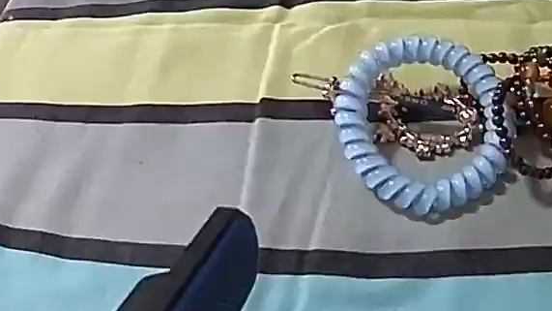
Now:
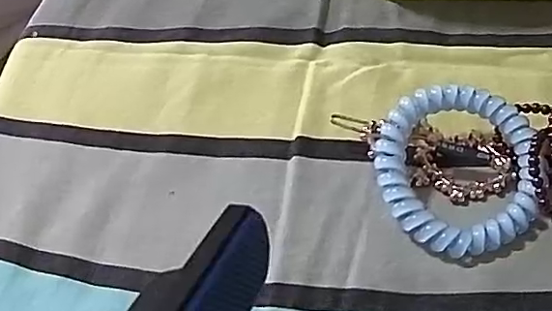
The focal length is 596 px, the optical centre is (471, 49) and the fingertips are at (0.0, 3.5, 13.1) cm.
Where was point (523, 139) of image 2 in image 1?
[488, 88]
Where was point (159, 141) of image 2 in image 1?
[130, 112]
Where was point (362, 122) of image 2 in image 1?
[322, 79]
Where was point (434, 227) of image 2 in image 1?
[398, 183]
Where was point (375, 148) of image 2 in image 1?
[337, 104]
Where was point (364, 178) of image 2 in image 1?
[329, 136]
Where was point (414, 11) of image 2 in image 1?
out of view
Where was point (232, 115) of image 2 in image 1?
[200, 82]
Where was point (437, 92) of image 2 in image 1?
[398, 44]
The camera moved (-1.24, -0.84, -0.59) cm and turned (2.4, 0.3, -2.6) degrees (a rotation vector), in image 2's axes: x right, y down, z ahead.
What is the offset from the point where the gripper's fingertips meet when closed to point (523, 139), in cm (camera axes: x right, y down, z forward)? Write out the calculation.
Same point in image 1: (488, 88)
Lens distortion: small
With the camera's turn undone = (488, 88) rotated by (-2.4, -0.3, 2.6) degrees = (483, 114)
Parallax in x = 483 - 523 = -40 px
Pixels from centre = 483 - 471 = 12 px
Depth = (focal length * move right - pixels from centre * move ahead) / parallax = (596 * (-1.24) - 12 * (-0.59)) / (-40) = (-739.04 - (-7.08)) / (-40) = -731.96 / (-40) = 18.3 cm
Right of the camera = (x - centre x) * depth / focal length = (523 - 471) * 18.3 / 596 = 1.6 cm
Down from the camera = (y - centre y) * depth / focal length = (139 - 49) * 18.3 / 596 = 2.8 cm
From the fingertips = (right, down, depth) - fingertips = (1.6, 2.8, 18.3) - (0.0, 3.5, 13.1) = (1.6, -0.7, 5.2) cm
Is that point where the fingertips would close? no
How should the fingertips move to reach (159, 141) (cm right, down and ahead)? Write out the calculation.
Same point in image 1: (130, 112)
Lens distortion: too large to triangulate
Depth by eye: about 19.0 cm
Right of the camera: about -11.1 cm
Down from the camera: about 3.3 cm
From the fingertips = (right, down, depth) - fingertips = (-11.1, 3.3, 19.0) - (0.0, 3.5, 13.1) = (-11.1, -0.2, 5.9) cm
Is that point where the fingertips would close? no
